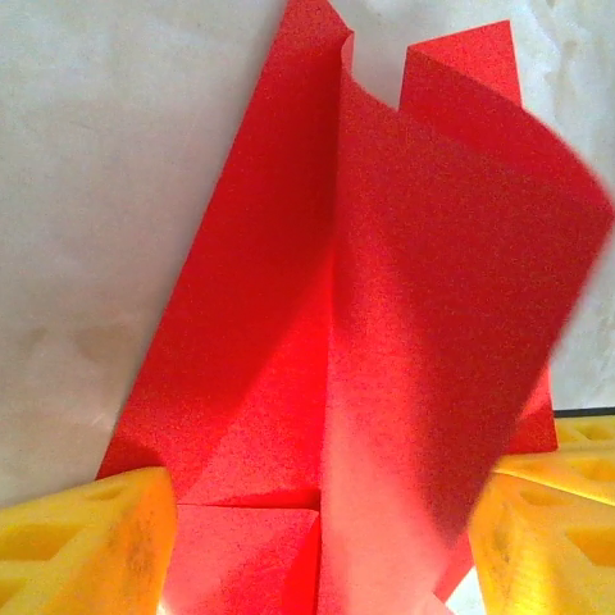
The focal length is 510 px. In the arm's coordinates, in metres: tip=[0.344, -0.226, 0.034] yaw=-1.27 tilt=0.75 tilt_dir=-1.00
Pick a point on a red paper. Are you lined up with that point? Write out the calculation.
Red paper: at (241, 560)
Where the gripper would land if lowered straight down: (266, 458)
Offset right in the picture: about -0.006 m
Offset up in the picture: about -0.024 m
Picture right, in the arm's axes = (cos(yaw), sin(yaw)) = (cos(-1.27), sin(-1.27)) = (0.296, -0.955)
Picture up, in the arm's axes = (-sin(yaw), cos(yaw)) = (0.955, 0.296)
Move = offset right * picture right + offset up * picture up = -0.006 * (0.296, -0.955) + (-0.024) * (0.955, 0.296) = (-0.025, -0.001) m
New position = tip + move = (0.344, -0.226) + (-0.025, -0.001) = (0.319, -0.227) m
Distance to move = sqrt((-0.025)^2 + (-0.001)^2) = 0.025 m
Lined up (within 0.02 m)? 0.025 >= 0.02, so no
